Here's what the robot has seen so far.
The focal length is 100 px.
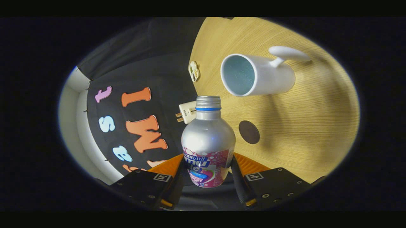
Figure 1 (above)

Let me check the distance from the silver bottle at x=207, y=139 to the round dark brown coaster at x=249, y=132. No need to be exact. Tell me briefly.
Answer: ~24 cm
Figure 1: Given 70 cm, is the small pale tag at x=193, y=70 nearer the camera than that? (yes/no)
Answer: Yes
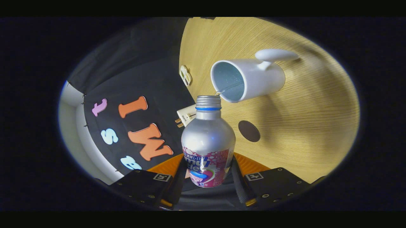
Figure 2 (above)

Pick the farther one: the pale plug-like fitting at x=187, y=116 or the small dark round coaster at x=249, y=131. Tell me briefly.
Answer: The farther one is the pale plug-like fitting.
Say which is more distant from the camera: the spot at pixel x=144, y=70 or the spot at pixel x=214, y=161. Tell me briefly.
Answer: My answer is the spot at pixel x=144, y=70.
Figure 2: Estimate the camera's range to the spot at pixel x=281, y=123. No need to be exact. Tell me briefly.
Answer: Around 18 cm.
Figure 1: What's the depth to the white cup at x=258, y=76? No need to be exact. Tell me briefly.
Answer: It's about 10 cm away.
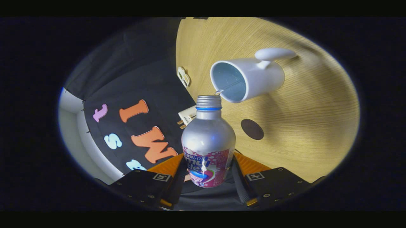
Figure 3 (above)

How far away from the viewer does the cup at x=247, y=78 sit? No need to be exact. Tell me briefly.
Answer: About 10 cm.
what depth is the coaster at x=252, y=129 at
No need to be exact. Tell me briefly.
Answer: The depth is 30 cm.
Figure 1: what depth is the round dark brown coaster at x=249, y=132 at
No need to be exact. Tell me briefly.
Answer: Approximately 29 cm.
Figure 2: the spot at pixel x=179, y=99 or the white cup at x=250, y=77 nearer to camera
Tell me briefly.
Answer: The white cup at x=250, y=77, it seems.
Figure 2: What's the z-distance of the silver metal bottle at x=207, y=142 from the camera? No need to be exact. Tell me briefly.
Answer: About 9 cm.
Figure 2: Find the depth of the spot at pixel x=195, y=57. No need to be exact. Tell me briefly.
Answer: The depth is 36 cm.
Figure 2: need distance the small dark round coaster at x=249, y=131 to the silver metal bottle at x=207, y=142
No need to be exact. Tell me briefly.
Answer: Estimated: 25 cm.
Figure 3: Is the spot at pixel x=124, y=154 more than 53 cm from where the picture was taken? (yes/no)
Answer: Yes
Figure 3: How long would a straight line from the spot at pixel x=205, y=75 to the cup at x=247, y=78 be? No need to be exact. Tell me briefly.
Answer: Straight line: 30 cm.
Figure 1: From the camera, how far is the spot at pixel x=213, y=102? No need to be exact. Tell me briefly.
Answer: It's roughly 10 cm from the lens.
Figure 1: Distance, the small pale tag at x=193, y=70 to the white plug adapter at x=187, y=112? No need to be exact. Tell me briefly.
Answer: It's about 26 cm.
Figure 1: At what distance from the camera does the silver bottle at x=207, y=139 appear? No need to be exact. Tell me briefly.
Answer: Roughly 9 cm.
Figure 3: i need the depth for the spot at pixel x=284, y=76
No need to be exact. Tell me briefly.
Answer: It's about 12 cm away.
